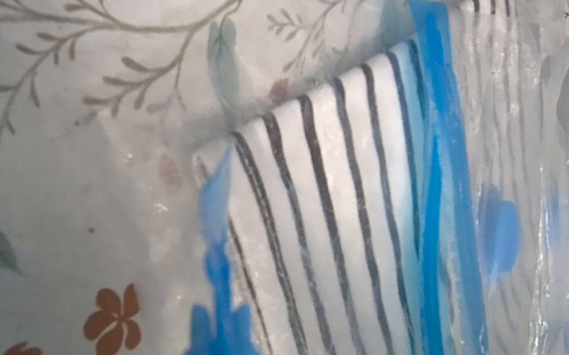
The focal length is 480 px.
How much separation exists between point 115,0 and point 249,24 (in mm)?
44

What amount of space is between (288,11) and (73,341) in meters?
0.111

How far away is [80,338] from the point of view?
101mm

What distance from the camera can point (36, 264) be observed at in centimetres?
9.5

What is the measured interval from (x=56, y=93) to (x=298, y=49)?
0.274 feet

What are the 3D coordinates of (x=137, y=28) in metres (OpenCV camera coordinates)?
(-0.035, -0.033, 0.117)

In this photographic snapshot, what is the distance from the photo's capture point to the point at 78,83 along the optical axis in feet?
0.342

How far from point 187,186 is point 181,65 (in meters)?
0.029

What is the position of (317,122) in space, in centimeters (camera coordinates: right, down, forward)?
(1.0, -1.6, 16.2)

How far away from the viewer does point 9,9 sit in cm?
9.4

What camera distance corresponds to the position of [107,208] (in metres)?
0.108

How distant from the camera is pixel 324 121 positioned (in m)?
0.163

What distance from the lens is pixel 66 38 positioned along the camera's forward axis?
0.337 feet

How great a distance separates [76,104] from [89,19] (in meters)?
0.018

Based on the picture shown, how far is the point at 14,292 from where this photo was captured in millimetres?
91

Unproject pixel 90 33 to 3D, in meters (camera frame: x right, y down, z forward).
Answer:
(-0.043, -0.029, 0.107)

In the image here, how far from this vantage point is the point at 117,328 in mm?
109

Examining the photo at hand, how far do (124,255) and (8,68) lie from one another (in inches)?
1.75
